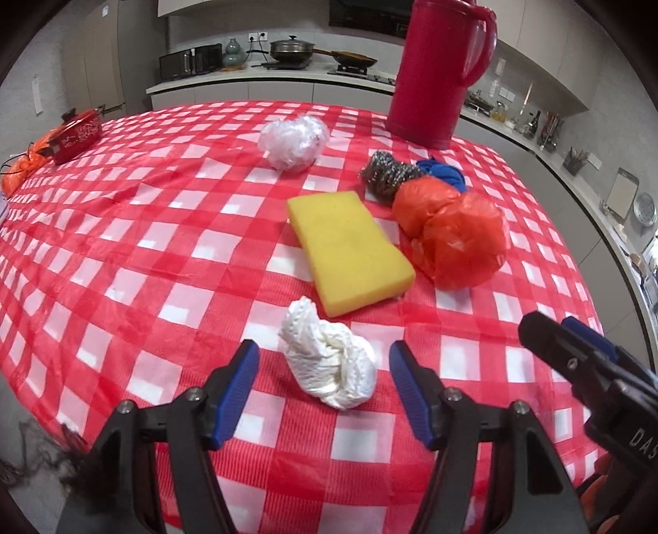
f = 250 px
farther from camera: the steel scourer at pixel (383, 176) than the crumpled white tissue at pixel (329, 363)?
yes
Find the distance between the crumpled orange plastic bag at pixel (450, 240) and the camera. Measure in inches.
approx. 6.3 in
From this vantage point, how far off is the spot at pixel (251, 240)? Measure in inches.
approx. 7.6 in
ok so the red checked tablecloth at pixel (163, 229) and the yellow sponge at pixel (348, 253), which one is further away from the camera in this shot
the red checked tablecloth
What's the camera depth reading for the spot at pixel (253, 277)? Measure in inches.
approx. 6.8 in
